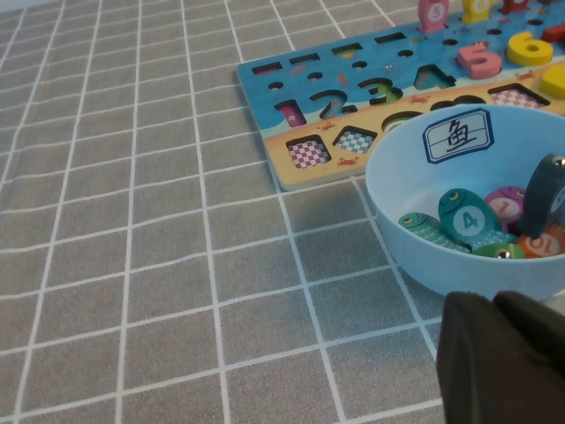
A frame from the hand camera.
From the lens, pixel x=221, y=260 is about 0.30 meters away.
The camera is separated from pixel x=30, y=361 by 0.27 meters.
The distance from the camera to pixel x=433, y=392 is 0.23 meters.
